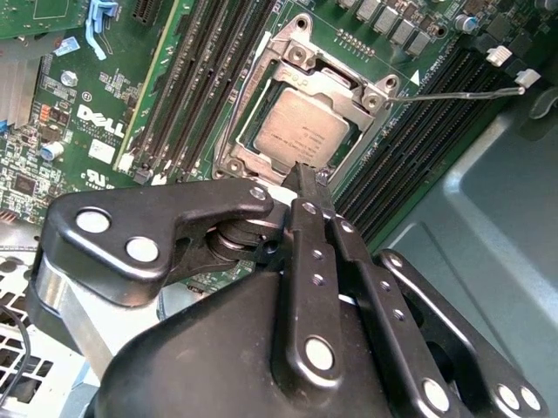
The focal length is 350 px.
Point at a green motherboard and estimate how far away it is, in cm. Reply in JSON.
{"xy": [138, 117], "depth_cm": 16.4}
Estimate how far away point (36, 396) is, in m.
0.209
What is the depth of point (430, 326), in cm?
10.2
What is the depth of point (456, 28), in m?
0.168
